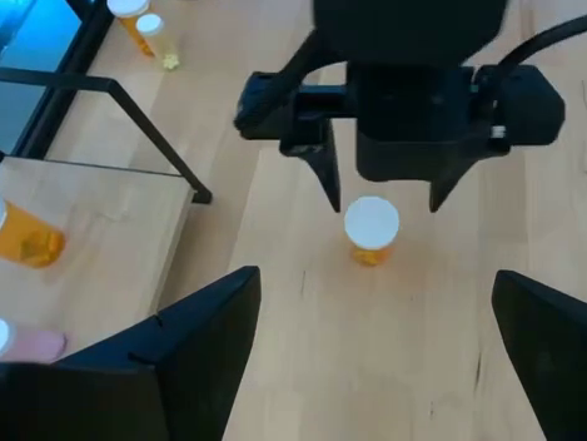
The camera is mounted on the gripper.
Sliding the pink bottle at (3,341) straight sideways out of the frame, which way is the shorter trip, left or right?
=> Left.
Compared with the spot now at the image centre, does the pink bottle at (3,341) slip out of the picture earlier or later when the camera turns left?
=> Later.
